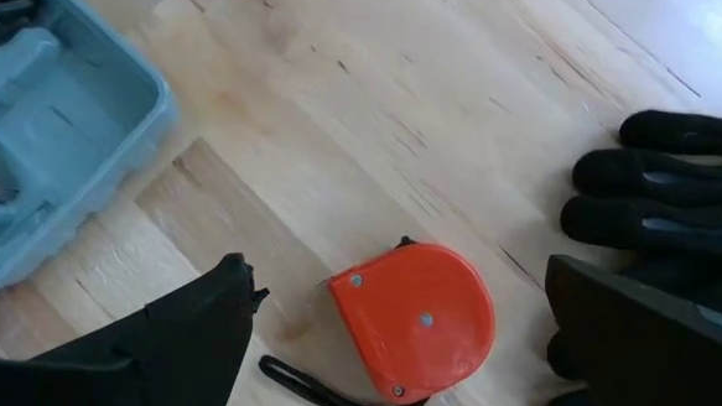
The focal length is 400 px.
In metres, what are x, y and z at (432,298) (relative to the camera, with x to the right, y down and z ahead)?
(0.029, 0.039, 0.161)

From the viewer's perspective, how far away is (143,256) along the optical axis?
0.620ft

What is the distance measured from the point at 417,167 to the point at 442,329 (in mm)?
74

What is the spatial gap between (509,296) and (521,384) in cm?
3.9

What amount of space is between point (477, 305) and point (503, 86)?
0.347ft

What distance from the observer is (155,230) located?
0.19 metres

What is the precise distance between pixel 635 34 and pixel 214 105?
21.0 cm

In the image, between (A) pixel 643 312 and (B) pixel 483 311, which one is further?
(B) pixel 483 311

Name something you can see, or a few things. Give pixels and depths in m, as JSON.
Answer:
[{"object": "orange tape measure", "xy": [415, 319], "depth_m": 0.161}]

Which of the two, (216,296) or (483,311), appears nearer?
(216,296)

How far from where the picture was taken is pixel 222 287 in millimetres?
84

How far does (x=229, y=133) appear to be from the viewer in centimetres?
19.6

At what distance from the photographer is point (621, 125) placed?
18.9 centimetres

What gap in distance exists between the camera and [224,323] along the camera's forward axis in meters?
0.09

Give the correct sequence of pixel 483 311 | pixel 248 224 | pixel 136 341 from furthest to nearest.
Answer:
pixel 248 224, pixel 483 311, pixel 136 341

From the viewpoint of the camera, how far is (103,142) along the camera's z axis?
19.2 cm

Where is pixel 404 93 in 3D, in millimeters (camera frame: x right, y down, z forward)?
(21, -53, 195)

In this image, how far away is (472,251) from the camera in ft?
0.60
